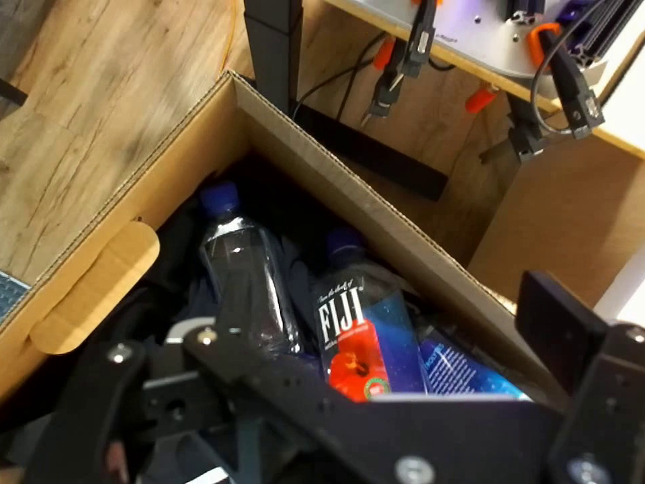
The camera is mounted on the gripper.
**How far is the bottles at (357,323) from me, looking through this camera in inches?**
That's 14.0 in.

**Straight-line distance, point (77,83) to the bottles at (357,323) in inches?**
It's about 52.9 in.

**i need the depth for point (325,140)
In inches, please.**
It's about 52.9 in away.

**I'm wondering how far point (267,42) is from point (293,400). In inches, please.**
About 31.4 in.

